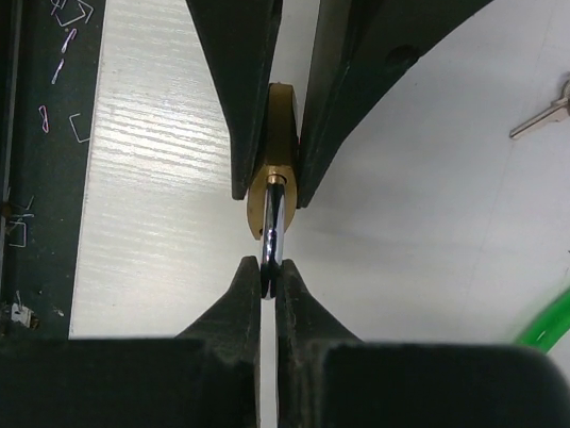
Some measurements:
From where this photo was taken, how far away is point (559, 194)? Answer: The depth is 20.3 centimetres.
Say the depth of point (67, 284). Answer: About 21.1 centimetres.
Which one is closer up, point (237, 410) or point (167, 212)? Answer: It's point (237, 410).
How far from the camera would you say point (304, 49) is? Answer: 18.2 centimetres from the camera.
How far apart are point (167, 212) and point (304, 49) in real space, point to point? Answer: Roughly 9.5 centimetres.
i need the depth for point (54, 38) Answer: 18.8 centimetres.
